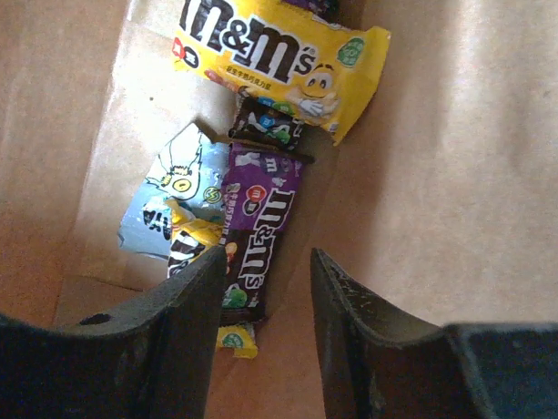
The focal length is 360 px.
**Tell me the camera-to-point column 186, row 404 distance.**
About 89 millimetres from the camera.

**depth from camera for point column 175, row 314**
Roughly 82 millimetres.

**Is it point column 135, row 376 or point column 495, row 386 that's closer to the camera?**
Point column 495, row 386 is nearer.

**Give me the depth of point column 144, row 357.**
63 millimetres or so.

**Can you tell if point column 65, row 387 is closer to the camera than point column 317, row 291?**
yes

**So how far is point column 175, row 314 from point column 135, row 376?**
The distance is about 23 millimetres.

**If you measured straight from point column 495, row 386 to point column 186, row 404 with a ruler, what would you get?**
approx 80 millimetres

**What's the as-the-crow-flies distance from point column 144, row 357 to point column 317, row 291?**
My estimate is 63 millimetres.

